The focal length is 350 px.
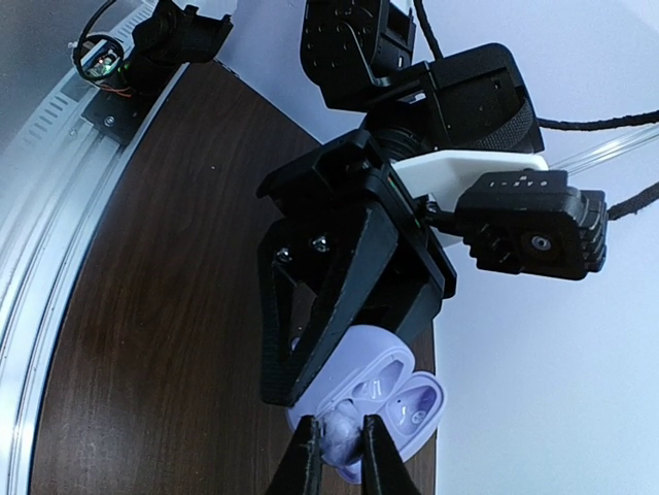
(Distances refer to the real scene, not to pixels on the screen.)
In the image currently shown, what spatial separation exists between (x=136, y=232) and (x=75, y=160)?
10.4 cm

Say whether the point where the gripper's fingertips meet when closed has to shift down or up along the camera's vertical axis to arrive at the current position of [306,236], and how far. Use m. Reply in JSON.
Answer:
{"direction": "up", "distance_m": 0.058}

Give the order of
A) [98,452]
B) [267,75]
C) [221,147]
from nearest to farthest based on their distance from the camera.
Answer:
[98,452], [221,147], [267,75]

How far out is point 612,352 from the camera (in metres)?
0.511

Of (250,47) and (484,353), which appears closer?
(250,47)

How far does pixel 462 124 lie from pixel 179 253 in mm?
315

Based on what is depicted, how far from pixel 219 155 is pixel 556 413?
0.751 metres

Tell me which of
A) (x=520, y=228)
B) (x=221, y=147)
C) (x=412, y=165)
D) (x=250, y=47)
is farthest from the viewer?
(x=250, y=47)

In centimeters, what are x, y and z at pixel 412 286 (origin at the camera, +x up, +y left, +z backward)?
(-1.8, -3.5, -15.2)

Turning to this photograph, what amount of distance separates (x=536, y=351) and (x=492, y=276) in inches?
8.30

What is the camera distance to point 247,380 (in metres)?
0.377

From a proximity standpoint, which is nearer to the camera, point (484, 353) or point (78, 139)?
point (78, 139)

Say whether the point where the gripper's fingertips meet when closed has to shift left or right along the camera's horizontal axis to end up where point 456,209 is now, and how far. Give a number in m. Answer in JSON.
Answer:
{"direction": "right", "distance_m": 0.043}

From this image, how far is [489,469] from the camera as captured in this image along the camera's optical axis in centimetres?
56.4

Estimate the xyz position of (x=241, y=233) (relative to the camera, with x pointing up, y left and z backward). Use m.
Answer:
(0.015, 0.120, -0.441)

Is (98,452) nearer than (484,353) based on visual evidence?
Yes

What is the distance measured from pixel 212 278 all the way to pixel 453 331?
1.949ft

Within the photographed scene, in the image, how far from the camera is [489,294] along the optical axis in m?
0.753

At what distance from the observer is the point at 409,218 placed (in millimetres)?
146

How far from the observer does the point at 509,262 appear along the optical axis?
121 mm

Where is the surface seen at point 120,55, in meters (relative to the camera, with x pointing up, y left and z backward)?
(0.248, 0.280, -0.351)

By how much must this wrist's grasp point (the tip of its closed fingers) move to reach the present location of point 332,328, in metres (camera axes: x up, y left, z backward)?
(0.027, 0.003, -0.022)

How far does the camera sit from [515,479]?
1.709 feet

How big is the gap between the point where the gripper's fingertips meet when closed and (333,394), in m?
0.013

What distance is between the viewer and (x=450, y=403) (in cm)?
69.3

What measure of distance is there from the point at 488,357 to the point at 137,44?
0.819 meters

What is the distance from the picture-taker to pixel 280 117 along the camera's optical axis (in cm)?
58.5
